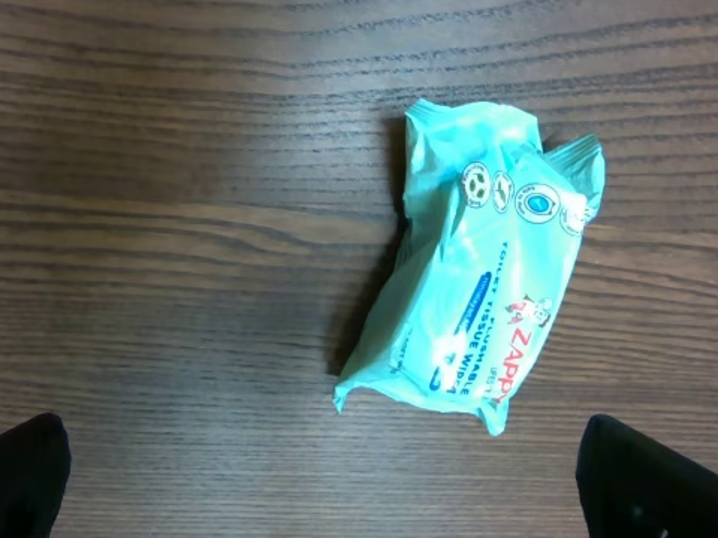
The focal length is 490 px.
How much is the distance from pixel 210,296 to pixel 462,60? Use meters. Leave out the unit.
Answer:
0.131
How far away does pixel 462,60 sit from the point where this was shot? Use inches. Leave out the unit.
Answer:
7.1
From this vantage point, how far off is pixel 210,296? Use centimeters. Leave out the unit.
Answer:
18.9
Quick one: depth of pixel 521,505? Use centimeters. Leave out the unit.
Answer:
25.0
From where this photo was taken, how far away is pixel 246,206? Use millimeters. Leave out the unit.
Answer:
182
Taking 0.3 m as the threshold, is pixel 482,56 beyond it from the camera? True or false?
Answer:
false
